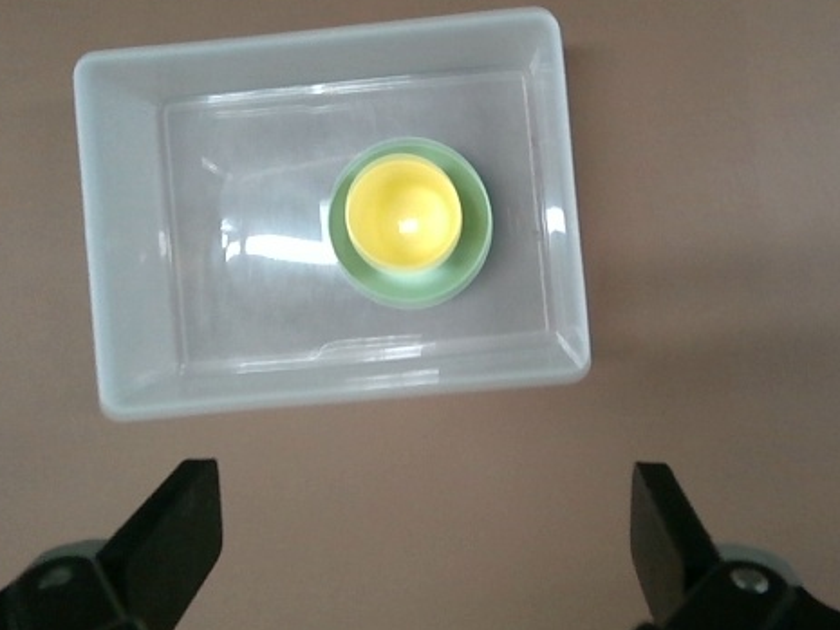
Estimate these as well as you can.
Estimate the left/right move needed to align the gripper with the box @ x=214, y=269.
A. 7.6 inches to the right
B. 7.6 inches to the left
B.
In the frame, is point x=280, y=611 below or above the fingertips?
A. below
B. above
A.
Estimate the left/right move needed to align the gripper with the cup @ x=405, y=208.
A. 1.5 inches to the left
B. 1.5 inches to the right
A.
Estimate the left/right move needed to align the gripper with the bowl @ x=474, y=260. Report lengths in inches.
0.5 inches to the right.
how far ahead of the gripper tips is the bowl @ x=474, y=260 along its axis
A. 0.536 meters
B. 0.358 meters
B.
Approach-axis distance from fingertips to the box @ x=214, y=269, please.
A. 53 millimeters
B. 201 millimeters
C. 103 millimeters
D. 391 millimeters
D.
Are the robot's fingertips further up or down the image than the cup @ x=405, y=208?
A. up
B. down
B.
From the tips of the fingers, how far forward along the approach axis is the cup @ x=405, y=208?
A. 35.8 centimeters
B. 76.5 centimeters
A.
